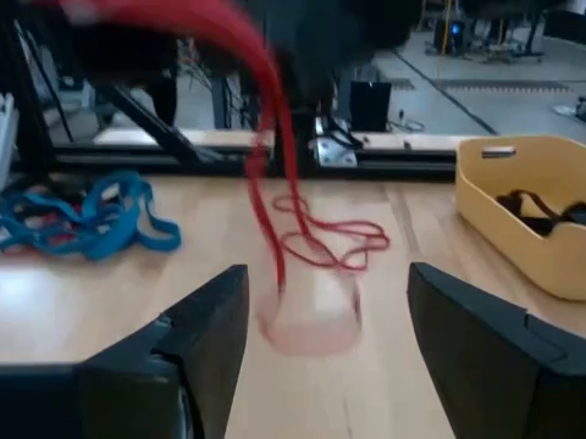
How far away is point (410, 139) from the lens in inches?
26.66

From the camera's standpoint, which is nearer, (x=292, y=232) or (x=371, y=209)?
(x=292, y=232)

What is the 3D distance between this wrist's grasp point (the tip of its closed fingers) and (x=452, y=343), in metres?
0.037

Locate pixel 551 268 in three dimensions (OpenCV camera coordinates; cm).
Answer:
(21.6, 4.1, 33.3)

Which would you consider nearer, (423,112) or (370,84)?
(370,84)

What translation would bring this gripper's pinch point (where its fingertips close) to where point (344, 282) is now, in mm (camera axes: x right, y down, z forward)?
(38, 39, 254)

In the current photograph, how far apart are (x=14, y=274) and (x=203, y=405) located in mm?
383

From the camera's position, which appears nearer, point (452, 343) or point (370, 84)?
point (452, 343)

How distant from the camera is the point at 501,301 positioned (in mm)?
80

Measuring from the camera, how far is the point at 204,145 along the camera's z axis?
1.894 ft

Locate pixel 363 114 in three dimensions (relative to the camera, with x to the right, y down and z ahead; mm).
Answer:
(408, -615, 2321)

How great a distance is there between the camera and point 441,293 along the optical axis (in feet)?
0.283

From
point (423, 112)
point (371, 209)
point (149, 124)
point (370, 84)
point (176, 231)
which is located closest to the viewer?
point (176, 231)

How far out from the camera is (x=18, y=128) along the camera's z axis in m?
0.521

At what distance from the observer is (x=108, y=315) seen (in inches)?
12.71

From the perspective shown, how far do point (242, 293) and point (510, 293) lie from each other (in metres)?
0.332

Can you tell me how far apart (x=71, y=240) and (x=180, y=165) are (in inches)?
7.59

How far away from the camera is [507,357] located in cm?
6.5

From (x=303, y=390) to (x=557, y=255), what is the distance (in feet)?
0.758

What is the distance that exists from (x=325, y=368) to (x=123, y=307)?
175 mm

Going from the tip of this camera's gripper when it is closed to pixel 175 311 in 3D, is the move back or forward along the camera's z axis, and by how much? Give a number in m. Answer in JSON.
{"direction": "back", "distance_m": 0.032}

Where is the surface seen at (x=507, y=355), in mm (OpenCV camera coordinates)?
(35, 22, 65)

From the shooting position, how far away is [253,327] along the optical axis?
315 millimetres

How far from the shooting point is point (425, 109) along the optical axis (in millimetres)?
3721

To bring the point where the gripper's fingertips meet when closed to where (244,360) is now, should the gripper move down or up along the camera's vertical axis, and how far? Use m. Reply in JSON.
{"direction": "down", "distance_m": 0.084}

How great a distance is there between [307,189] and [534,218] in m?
0.260

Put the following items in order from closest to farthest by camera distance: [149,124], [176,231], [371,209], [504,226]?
[504,226] → [176,231] → [371,209] → [149,124]
